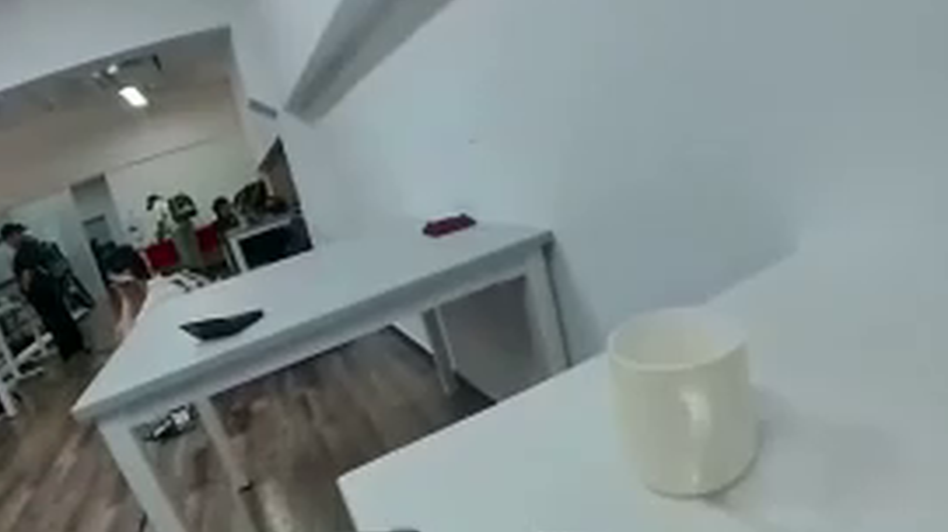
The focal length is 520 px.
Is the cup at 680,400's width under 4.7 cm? no
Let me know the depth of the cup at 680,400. Its depth is about 10.5 in.
